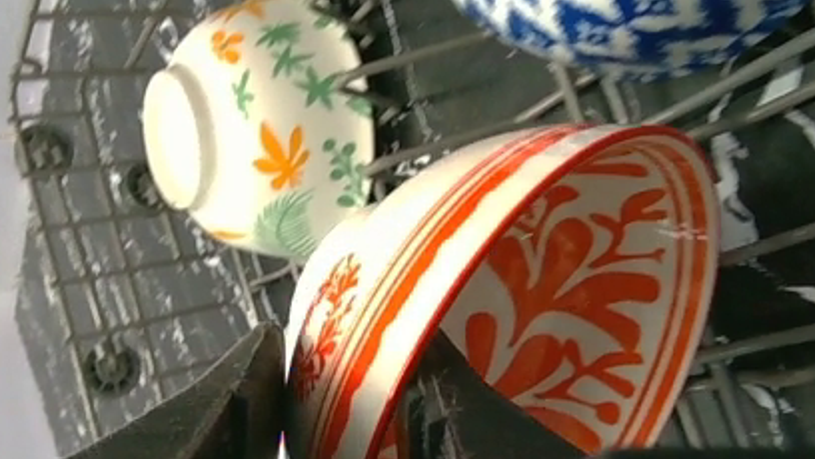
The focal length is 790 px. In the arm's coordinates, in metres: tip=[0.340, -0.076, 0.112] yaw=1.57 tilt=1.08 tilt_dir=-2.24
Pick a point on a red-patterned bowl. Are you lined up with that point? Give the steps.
Red-patterned bowl: pixel (556, 248)
Where the gripper would land if lowered vertically: (518, 287)
Offset right in the picture: about 0.004 m
Offset up in the picture: about 0.008 m
Picture right, in the arm's axes = (cos(yaw), sin(yaw)) = (cos(1.57), sin(1.57)) = (0.001, 1.000)
Picture up, in the arm's axes = (-sin(yaw), cos(yaw)) = (-1.000, 0.001)
Move = offset right * picture right + offset up * picture up = 0.004 * (0.001, 1.000) + 0.008 * (-1.000, 0.001) = (-0.008, 0.004) m
Target = tip + move = (0.340, -0.076) + (-0.008, 0.004) = (0.332, -0.072) m
Length of the move = sqrt((-0.008)^2 + 0.004^2) = 0.009 m
Lined up (within 0.02 m)? 0.009 < 0.02, so yes
